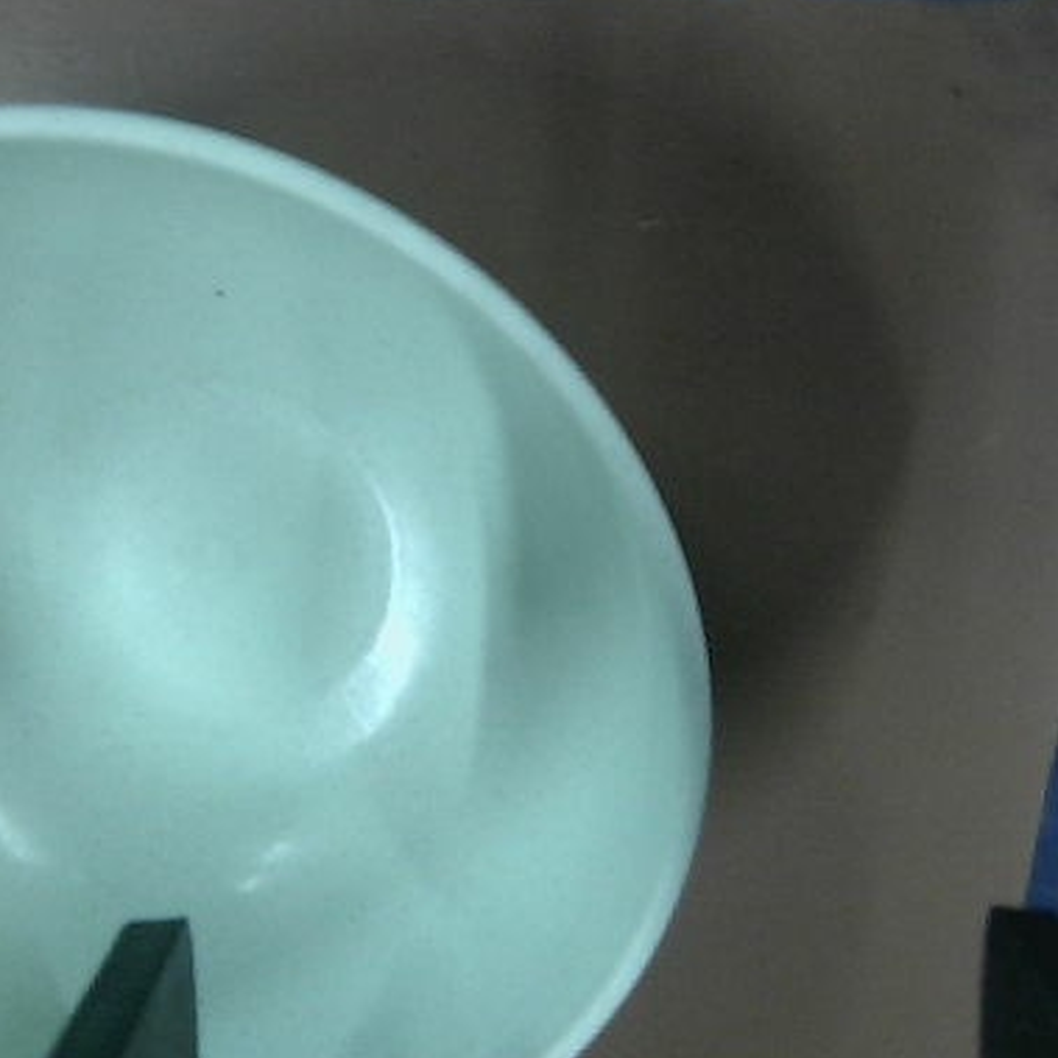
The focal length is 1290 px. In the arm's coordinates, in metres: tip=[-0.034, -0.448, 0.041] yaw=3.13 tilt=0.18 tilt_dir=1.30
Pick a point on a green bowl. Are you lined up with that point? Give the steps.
Green bowl: pixel (104, 531)
Spot straight below the gripper: (584, 953)
Gap right in the picture ≈ -0.068 m
Gap up in the picture ≈ 0.042 m
Picture right, in the arm's axes = (cos(yaw), sin(yaw)) = (cos(3.13), sin(3.13)) = (-1.000, 0.012)
Picture up, in the arm's axes = (-sin(yaw), cos(yaw)) = (-0.012, -1.000)
Move = gap right · picture right + gap up · picture up = -0.068 · (-1.000, 0.012) + 0.042 · (-0.012, -1.000) = (0.067, -0.043) m
Target = tip + move = (-0.034, -0.448) + (0.067, -0.043) = (0.033, -0.491) m
Distance to move = √(0.067² + (-0.043)²) = 0.080 m
Lined up (within 0.02 m)? 0.080 ≥ 0.02, so no
